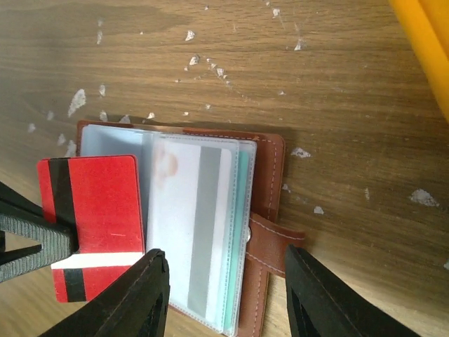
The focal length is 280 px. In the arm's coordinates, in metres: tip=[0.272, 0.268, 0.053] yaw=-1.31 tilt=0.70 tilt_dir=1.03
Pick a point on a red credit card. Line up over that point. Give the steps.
Red credit card: pixel (89, 193)
Spot straight below the gripper: (262, 244)
Gap right in the picture: about -0.098 m
Gap up in the picture: about 0.022 m
Picture right, in the arm's axes = (cos(yaw), sin(yaw)) = (cos(-1.31), sin(-1.31)) = (0.258, -0.966)
Picture up, in the arm's axes = (-sin(yaw), cos(yaw)) = (0.966, 0.258)
Move = gap right * picture right + gap up * picture up = -0.098 * (0.258, -0.966) + 0.022 * (0.966, 0.258) = (-0.004, 0.100) m
Target = tip + move = (0.272, 0.268) + (-0.004, 0.100) = (0.268, 0.368) m
Distance to move = sqrt((-0.004)^2 + 0.100^2) = 0.100 m
Lined up before moving (within 0.02 m)? 0.100 >= 0.02, so no
